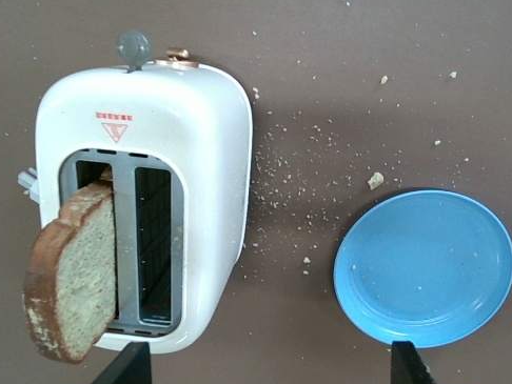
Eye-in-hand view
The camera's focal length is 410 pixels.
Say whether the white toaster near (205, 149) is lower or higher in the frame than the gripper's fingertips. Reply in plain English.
The white toaster near (205, 149) is higher in the frame.
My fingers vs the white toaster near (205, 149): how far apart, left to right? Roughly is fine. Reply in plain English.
The sideways correction needed to align the end effector with the white toaster near (205, 149) is 53 mm to the left.
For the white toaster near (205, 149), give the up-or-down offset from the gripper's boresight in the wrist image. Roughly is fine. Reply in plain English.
In gripper coordinates, the vertical delta from the gripper's pointing axis to the white toaster near (205, 149) is 83 mm up.
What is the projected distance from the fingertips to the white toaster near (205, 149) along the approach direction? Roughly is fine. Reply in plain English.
Ignoring sideways offset, the white toaster near (205, 149) is ahead of the fingertips along the approach axis by 120 mm.
